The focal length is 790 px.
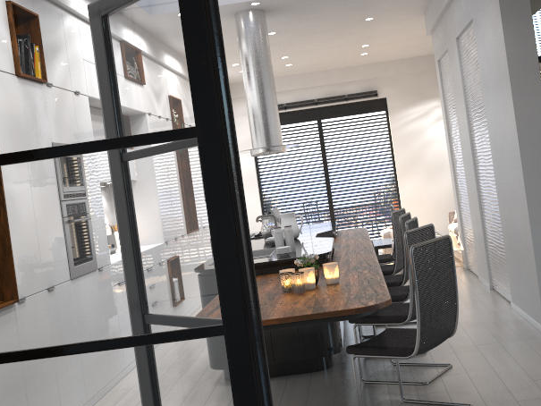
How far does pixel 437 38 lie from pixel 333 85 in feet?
15.9

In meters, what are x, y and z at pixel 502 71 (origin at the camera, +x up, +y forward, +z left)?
(1.06, 6.25, -1.86)

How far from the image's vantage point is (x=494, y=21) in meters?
6.28

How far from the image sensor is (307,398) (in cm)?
532

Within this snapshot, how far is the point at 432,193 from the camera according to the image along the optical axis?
14.4m

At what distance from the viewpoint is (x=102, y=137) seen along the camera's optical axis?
207cm

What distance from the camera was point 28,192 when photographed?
6.88 ft

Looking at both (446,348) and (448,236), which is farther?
(446,348)

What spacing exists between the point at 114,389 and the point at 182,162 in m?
0.62

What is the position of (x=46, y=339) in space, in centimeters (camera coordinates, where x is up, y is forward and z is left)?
(-35, 211, 58)

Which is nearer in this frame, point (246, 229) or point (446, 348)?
point (246, 229)

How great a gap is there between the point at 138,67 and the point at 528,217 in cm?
465

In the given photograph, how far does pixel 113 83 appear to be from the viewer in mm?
2063

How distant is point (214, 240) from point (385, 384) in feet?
11.9

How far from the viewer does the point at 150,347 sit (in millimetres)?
2082

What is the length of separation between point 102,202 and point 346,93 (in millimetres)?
12652

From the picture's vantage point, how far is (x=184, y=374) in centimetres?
208

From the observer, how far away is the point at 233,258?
6.69 feet

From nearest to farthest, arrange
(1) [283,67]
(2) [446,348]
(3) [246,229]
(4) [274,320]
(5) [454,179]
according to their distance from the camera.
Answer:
1. (3) [246,229]
2. (4) [274,320]
3. (2) [446,348]
4. (5) [454,179]
5. (1) [283,67]

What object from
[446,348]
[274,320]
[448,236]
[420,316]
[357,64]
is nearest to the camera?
[274,320]

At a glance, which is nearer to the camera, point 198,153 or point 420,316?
point 198,153

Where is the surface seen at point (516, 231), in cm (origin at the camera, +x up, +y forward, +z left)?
(-24, 660, -207)

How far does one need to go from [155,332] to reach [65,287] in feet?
0.86
